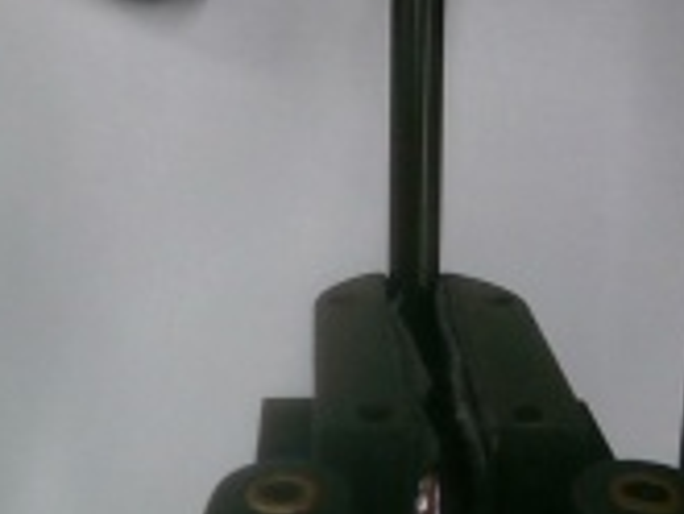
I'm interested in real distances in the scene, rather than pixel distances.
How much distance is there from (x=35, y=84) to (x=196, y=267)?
59mm

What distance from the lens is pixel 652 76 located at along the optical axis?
10.35 inches

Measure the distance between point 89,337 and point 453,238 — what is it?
9.0cm

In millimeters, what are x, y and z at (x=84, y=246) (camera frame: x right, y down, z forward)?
(-56, -2, 196)

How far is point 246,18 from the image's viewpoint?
23.5 cm

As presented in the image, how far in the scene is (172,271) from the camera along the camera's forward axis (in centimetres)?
19.9

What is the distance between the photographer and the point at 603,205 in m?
0.237

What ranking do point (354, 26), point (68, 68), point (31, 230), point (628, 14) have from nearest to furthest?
point (31, 230) → point (68, 68) → point (354, 26) → point (628, 14)

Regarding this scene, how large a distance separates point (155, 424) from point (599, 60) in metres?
0.163

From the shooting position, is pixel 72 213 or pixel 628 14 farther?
pixel 628 14

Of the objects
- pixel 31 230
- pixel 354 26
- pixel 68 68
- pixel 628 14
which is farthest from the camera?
pixel 628 14

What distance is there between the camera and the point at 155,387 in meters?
0.186

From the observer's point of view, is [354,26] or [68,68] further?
[354,26]

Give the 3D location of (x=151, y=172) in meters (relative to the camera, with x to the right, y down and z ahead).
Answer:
(-0.044, -0.020, 0.209)

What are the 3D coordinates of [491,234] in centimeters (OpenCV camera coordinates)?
(3.7, -0.5, 22.4)

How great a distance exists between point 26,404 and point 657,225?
0.163 metres

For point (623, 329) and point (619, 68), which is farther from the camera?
point (619, 68)

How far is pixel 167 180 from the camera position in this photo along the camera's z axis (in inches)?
8.23

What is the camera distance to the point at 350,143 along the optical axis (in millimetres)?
226

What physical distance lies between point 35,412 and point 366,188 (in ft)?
0.306

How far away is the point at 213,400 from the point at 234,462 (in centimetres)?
1.4

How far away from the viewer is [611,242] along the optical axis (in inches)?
9.14

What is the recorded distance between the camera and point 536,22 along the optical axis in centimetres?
26.1
